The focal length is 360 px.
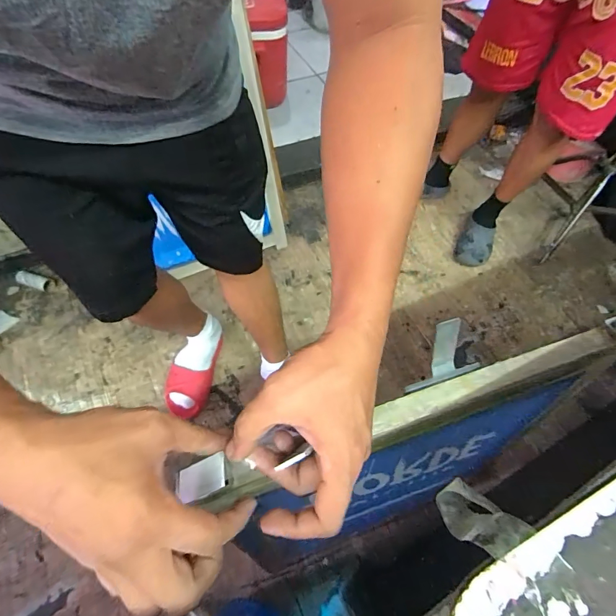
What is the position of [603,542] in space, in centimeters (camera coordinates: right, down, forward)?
(13.6, 10.8, 16.8)

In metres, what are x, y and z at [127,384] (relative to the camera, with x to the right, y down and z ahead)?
(-0.502, 0.213, 1.011)

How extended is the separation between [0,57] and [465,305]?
46.86 inches

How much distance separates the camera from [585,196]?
126.1cm

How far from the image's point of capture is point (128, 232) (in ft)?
1.759

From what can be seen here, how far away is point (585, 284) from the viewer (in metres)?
1.242

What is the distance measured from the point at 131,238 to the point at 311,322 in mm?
653

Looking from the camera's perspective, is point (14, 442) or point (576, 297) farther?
point (576, 297)

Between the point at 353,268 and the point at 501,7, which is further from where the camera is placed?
the point at 501,7

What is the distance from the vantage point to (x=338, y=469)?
0.226 meters

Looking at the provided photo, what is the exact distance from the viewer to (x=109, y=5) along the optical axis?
226 millimetres

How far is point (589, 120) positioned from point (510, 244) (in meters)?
0.636

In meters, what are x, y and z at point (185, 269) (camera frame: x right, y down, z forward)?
(-0.388, -0.121, 1.155)

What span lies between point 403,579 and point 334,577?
0.474 feet

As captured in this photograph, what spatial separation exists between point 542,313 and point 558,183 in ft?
1.882

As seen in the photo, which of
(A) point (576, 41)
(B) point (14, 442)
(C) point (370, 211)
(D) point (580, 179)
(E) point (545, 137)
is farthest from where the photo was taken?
(D) point (580, 179)

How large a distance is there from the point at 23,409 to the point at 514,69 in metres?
1.080

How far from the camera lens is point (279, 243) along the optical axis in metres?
1.211

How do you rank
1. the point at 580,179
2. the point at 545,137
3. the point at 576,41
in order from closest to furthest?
1. the point at 576,41
2. the point at 545,137
3. the point at 580,179

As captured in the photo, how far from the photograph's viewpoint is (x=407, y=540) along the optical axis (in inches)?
31.48

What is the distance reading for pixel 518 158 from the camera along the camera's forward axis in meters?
1.068

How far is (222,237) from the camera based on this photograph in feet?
2.006

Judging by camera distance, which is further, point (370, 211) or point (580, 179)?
point (580, 179)
